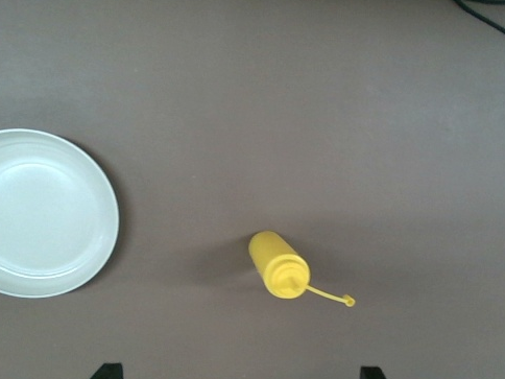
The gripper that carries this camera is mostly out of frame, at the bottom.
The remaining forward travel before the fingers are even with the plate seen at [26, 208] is 327mm.
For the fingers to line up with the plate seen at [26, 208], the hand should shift 281mm to the left.
